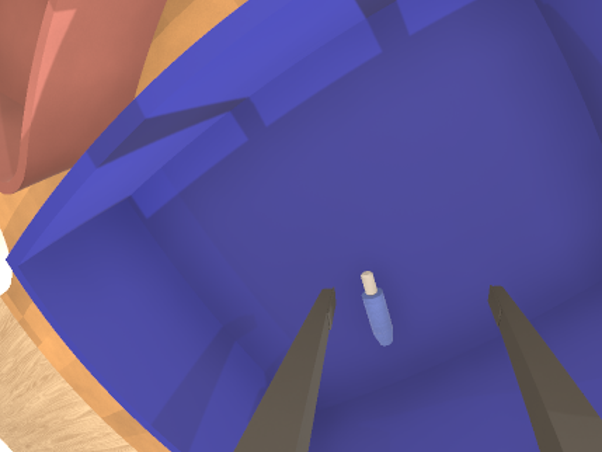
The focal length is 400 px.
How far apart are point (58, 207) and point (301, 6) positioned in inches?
3.65

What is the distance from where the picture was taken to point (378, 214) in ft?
0.559

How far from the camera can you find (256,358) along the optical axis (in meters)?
0.219

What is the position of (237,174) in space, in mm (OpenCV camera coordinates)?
(-29, -23, 178)

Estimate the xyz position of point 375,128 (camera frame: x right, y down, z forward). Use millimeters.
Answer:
(30, -40, 157)

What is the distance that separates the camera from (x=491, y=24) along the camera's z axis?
0.424 feet

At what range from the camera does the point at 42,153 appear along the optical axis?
13.3 cm

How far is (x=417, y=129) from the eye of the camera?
6.02 inches

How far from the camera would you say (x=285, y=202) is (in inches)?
7.02

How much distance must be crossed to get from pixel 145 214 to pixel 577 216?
0.700ft

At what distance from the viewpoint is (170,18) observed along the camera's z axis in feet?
0.528

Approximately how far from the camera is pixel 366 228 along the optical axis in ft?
0.571
